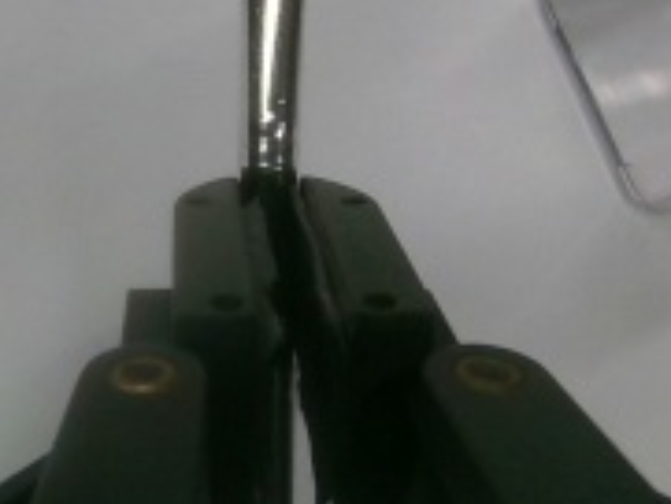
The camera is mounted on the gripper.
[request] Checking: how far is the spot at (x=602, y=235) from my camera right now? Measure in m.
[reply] 0.187 metres
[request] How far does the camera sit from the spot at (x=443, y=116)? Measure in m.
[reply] 0.180 metres
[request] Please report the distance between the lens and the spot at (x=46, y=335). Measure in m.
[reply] 0.149 metres
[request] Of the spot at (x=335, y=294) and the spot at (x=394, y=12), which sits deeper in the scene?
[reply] The spot at (x=394, y=12)
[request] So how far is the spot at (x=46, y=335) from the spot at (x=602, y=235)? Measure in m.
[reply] 0.120 metres
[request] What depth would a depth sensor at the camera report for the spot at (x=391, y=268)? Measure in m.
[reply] 0.084 metres
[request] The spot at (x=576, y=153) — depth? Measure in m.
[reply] 0.188 metres
